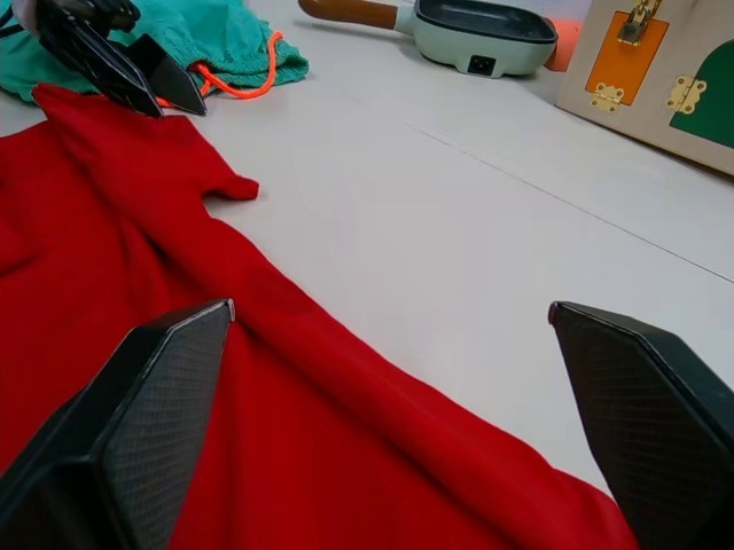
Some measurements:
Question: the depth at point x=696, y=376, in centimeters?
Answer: 6.3 centimeters.

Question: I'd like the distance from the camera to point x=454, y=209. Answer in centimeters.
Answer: 32.2 centimeters.

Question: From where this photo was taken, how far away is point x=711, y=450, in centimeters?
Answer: 5.6 centimeters.

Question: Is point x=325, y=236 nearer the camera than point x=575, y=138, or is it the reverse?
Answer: Point x=325, y=236.

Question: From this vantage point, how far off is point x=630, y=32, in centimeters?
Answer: 42.6 centimeters.

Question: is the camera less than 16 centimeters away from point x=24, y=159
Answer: Nope.

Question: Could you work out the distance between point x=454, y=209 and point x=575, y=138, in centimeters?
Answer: 21.0 centimeters.

